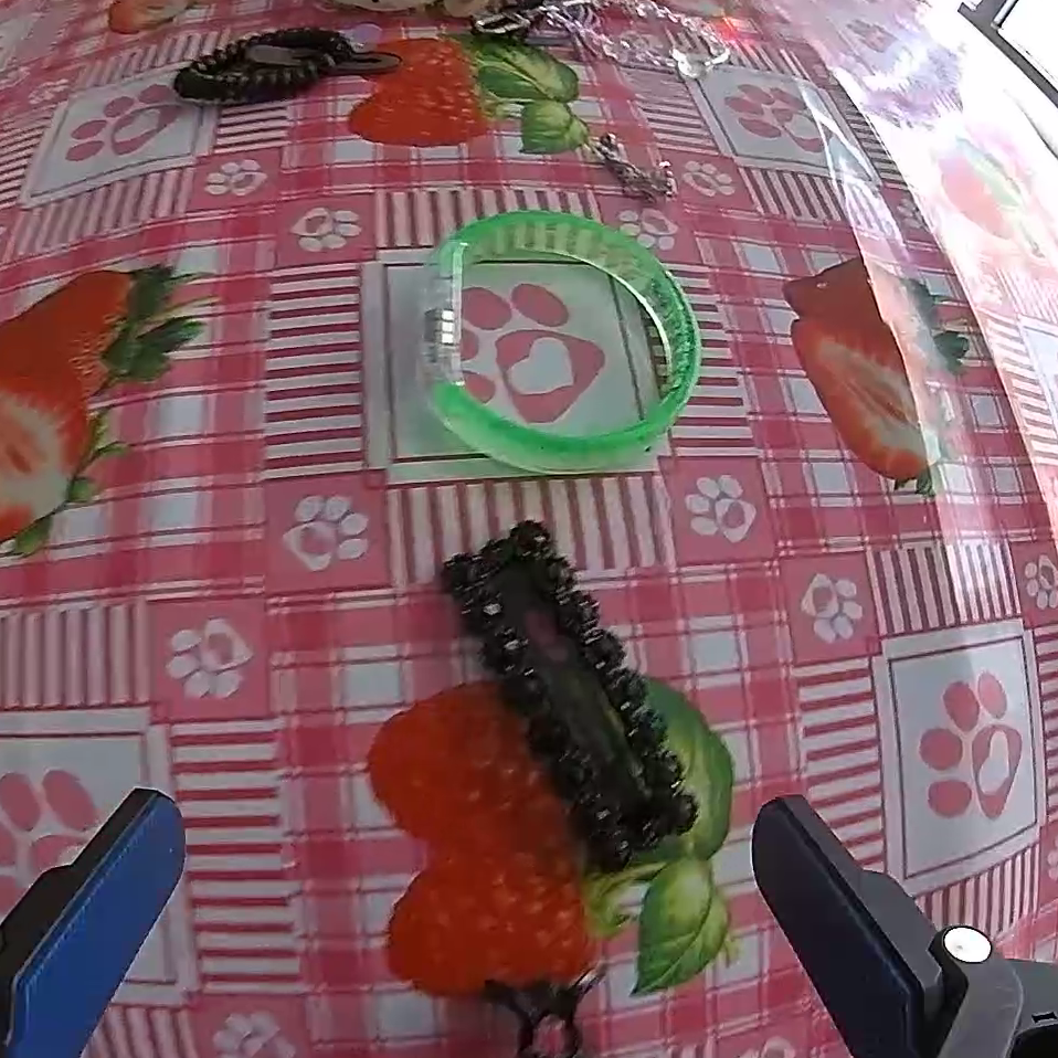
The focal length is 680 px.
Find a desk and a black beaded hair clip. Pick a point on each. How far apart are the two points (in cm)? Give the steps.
Desk: at (260, 376), depth ≈ 16.4 cm
Black beaded hair clip: at (568, 708), depth ≈ 14.5 cm
Difference in the image plane ≈ 11.1 cm
Depth difference = 16.4 - 14.5 = 1.9 cm
Straight-line distance = √(difference in the image plane² + depth difference²) = √(11.1² + 1.9²) = 11.3 cm
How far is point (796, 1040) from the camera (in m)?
0.139
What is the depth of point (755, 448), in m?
0.170
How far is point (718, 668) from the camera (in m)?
0.157
